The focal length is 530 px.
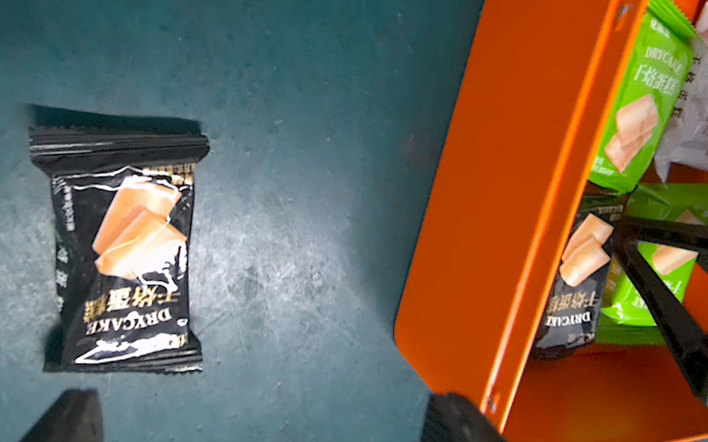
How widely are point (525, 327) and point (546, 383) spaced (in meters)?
0.097

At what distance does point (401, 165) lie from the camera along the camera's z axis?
0.213m

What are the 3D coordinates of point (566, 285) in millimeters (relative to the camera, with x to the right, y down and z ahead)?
(90, 24, 260)

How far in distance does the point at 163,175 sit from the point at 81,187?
0.077 ft

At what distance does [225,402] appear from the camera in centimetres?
21.8

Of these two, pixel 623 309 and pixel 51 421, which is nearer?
pixel 51 421

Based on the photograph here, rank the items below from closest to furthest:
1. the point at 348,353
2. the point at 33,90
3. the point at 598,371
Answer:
the point at 33,90 < the point at 348,353 < the point at 598,371

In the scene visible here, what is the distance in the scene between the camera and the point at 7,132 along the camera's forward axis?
0.139m

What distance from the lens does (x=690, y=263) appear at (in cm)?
29.8

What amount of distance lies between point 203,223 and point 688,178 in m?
0.241

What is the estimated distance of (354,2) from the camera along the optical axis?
0.176 m

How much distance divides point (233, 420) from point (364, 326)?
0.210 feet

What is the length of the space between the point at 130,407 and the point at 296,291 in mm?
73

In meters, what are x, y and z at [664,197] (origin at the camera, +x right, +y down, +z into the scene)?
(0.137, -0.013, 0.269)

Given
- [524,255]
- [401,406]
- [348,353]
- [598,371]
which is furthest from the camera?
[598,371]

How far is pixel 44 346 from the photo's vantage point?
17.1 centimetres

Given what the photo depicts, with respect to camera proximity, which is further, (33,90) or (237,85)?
(237,85)

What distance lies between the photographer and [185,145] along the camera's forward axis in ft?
0.522

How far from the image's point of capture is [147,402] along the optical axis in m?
0.200

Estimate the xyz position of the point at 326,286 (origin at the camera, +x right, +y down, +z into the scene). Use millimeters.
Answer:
(-13, 23, 219)

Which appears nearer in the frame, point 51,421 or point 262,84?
point 51,421

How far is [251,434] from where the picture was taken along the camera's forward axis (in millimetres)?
231

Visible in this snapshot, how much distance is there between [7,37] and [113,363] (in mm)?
102
